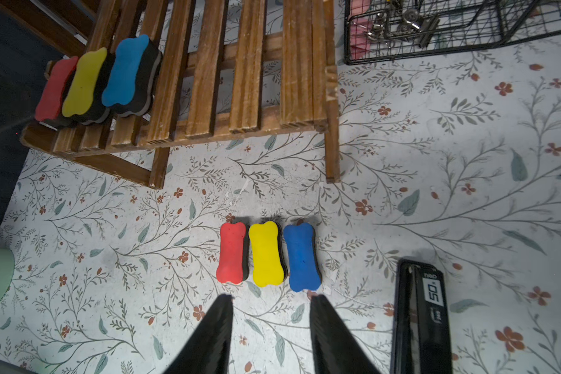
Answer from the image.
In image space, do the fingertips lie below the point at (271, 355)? No.
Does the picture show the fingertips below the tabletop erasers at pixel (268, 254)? Yes.
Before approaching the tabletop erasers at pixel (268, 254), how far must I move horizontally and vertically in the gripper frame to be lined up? 0.7 cm left / 10.0 cm down.
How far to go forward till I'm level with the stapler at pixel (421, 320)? 5.4 cm.
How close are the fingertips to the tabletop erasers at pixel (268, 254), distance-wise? 16.8 cm.
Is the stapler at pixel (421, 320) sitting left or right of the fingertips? Right.
